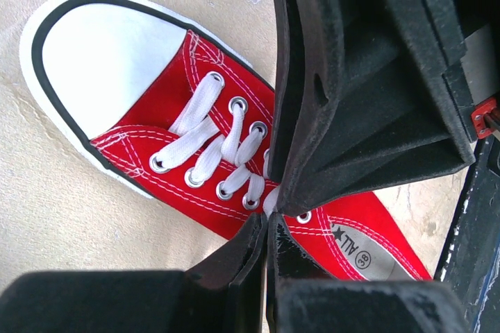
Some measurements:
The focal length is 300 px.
Find the left/right offset of the shoe located at (153, 97) relative to the tips of the gripper.
A. left 0.050 m
B. right 0.050 m
Answer: A.
Project the fingertip-to-shoe located at (153, 97) vector onto the approach axis: how long is it?
A. 0.030 m
B. 0.064 m
C. 0.136 m
Answer: A.
